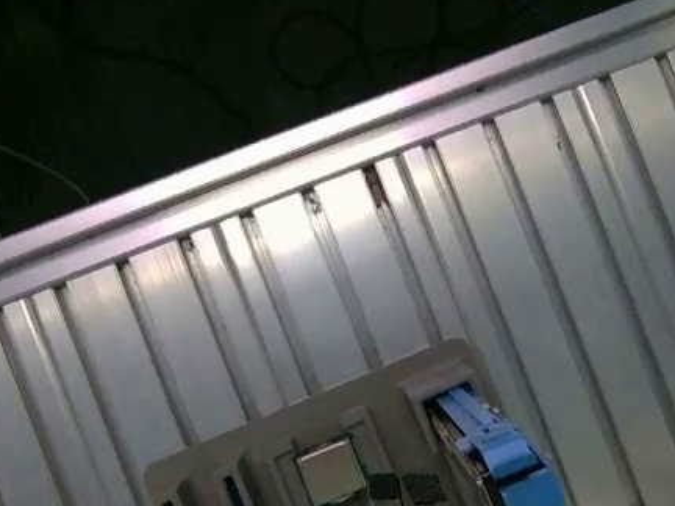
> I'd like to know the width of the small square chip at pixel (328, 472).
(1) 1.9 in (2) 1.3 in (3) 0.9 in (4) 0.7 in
2
